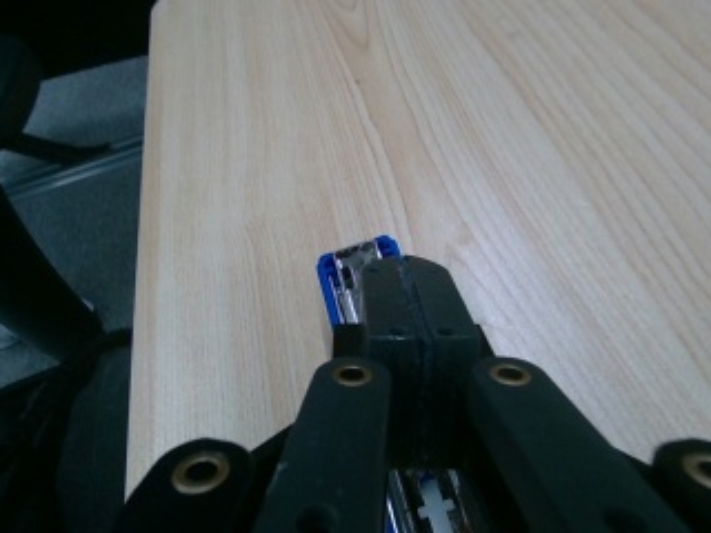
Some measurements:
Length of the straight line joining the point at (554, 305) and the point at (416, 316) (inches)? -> Around 3.5 inches.
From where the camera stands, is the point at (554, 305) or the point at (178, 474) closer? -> The point at (178, 474).
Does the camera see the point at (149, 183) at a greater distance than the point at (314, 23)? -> No.
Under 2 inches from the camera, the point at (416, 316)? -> No.
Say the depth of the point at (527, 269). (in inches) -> Around 6.7 inches.
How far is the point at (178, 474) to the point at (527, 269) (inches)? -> Around 5.6 inches.
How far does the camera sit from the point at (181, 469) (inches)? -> Around 2.2 inches.
